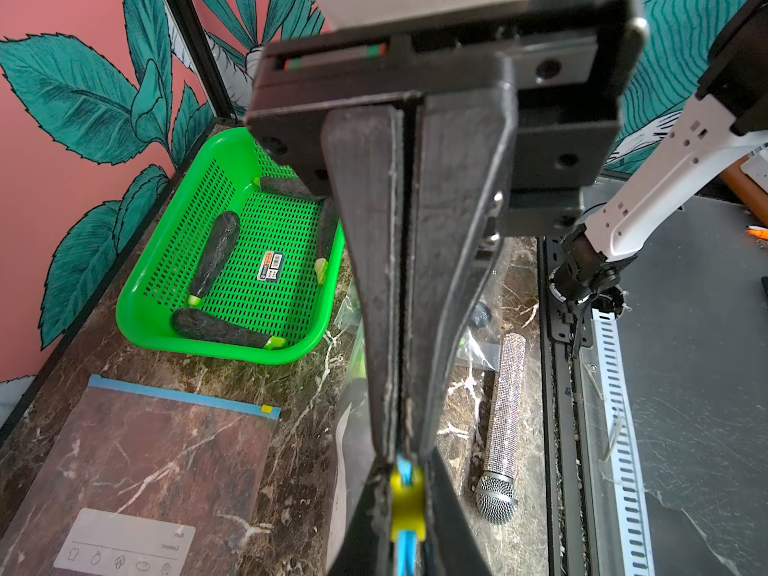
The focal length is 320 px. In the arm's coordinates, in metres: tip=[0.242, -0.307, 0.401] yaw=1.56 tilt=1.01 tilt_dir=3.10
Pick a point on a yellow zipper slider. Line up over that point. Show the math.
Yellow zipper slider: at (406, 503)
Spot straight below the gripper: (407, 461)
Offset right in the image ≈ -0.001 m
Offset up in the image ≈ -0.009 m
Image right, in the arm's axes = (cos(yaw), sin(yaw)) = (cos(1.56), sin(1.56)) = (0.011, 1.000)
Image up, in the arm's axes = (-sin(yaw), cos(yaw)) = (-1.000, 0.011)
Move = offset right · image right + offset up · image up = -0.001 · (0.011, 1.000) + (-0.009) · (-1.000, 0.011) = (0.009, -0.001) m
Goal = tip + move = (0.242, -0.307) + (0.009, -0.001) = (0.251, -0.308) m
Length of the move = √(0.009² + (-0.001)²) = 0.009 m
Lined up to begin with (within 0.02 m)? 0.009 < 0.02, so yes
